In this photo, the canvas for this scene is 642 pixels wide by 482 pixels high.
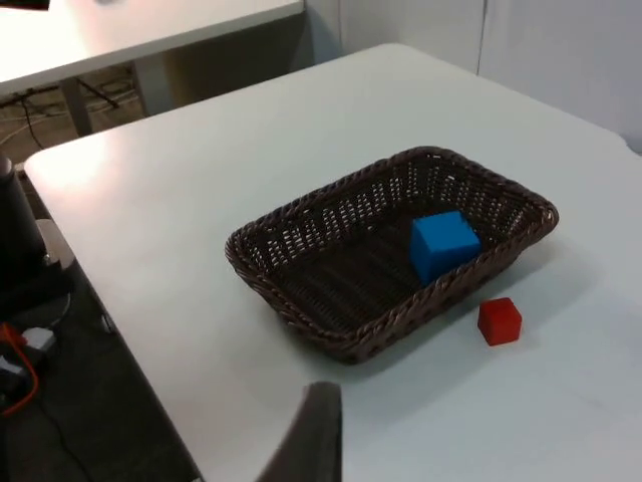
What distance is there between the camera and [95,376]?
4.873 ft

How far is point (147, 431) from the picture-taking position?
135.5cm

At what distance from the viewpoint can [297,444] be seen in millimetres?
90

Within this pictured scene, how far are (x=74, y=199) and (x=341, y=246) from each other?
353 millimetres

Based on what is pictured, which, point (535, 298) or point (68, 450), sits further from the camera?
point (68, 450)

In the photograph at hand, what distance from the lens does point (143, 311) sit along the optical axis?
605mm

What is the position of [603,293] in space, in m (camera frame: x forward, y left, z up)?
(0.598, -0.275, -0.034)

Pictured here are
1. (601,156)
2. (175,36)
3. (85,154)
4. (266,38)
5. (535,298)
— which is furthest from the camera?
(266,38)

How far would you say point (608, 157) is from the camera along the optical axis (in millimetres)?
792

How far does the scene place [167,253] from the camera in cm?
67.6

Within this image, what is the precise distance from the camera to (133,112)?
2509mm

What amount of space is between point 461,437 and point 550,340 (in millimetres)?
137

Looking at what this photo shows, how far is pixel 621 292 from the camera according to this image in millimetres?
598

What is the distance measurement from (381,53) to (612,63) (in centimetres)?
41.7

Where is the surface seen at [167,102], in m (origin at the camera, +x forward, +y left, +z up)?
(1.335, 0.331, 0.338)

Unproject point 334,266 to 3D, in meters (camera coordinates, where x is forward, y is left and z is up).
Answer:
(0.632, -0.015, -0.008)

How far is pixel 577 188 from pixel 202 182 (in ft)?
1.521

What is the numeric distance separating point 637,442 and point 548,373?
8.4cm

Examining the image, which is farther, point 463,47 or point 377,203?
point 463,47

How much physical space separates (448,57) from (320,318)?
658mm

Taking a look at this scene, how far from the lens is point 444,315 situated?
58.2 centimetres

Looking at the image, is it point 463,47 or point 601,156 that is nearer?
point 601,156

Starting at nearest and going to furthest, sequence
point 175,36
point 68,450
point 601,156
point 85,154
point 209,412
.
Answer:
point 209,412
point 601,156
point 85,154
point 175,36
point 68,450
